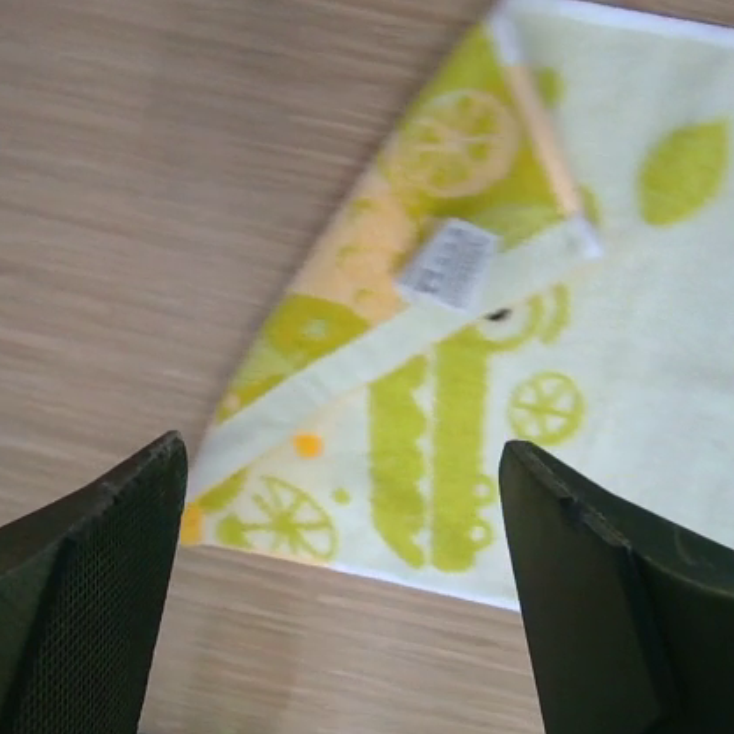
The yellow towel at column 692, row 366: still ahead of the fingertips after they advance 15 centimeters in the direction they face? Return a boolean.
false
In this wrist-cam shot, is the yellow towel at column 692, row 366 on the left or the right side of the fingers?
right
